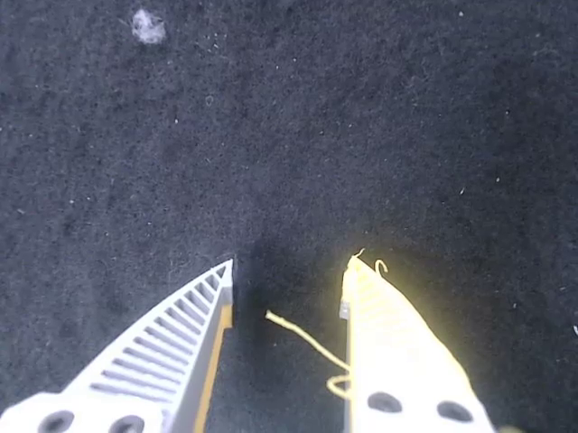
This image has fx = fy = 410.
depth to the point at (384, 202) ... 14 cm.
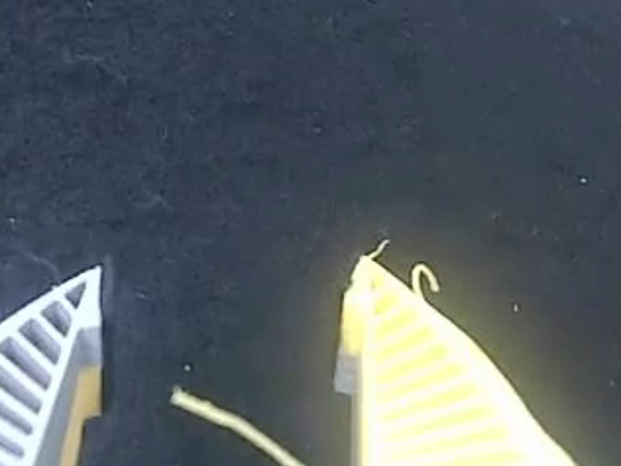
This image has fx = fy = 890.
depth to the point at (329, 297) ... 21 cm.
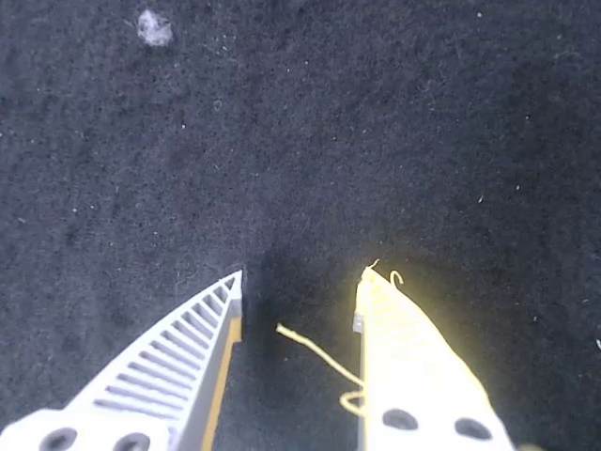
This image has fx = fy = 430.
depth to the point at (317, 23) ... 15 cm.
